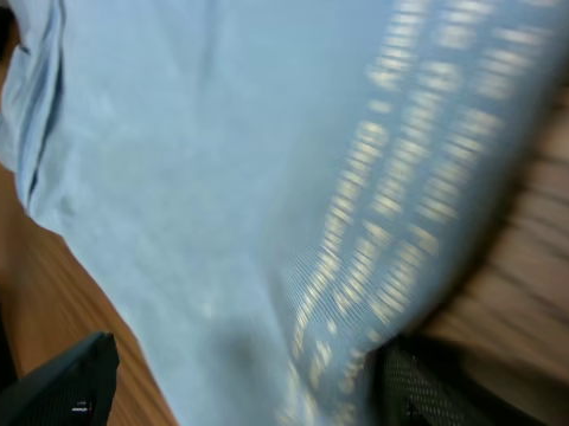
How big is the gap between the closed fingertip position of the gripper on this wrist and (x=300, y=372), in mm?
27

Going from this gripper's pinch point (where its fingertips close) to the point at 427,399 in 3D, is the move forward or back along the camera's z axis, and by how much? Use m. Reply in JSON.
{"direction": "back", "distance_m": 0.020}

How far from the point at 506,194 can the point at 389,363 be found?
4.6cm

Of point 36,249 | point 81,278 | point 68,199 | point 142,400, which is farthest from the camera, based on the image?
point 36,249

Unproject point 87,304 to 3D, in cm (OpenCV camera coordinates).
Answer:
(-13.1, 6.1, 24.3)

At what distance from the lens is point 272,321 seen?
122mm

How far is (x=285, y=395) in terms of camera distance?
0.118 meters

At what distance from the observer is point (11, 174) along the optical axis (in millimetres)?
395

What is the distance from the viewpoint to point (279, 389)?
0.393ft

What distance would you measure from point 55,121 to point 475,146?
241mm

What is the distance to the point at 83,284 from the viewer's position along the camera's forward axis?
24.6cm

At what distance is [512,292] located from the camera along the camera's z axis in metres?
0.088

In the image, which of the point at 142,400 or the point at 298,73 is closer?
the point at 298,73

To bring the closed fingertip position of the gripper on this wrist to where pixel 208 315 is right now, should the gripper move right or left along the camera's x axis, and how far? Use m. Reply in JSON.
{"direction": "left", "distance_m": 0.019}

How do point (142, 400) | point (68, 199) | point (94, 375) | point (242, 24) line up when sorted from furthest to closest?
point (68, 199) > point (142, 400) > point (242, 24) > point (94, 375)

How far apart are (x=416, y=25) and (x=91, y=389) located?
0.360 ft

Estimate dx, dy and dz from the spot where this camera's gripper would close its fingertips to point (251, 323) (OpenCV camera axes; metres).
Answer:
(-0.001, 0.003, 0.034)

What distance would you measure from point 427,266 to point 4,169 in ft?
1.612

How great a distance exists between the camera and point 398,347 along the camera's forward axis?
88 millimetres

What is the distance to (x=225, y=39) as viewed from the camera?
12.9cm

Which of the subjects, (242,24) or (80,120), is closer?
(242,24)

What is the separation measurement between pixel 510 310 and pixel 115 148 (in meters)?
0.176

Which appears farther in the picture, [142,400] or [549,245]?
[142,400]

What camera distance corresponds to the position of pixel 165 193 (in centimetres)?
16.2

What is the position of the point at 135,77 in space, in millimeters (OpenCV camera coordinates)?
(-68, -62, 170)

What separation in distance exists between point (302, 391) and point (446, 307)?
0.048 m

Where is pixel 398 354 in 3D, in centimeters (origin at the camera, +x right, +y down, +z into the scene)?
(2.5, 3.1, 8.7)
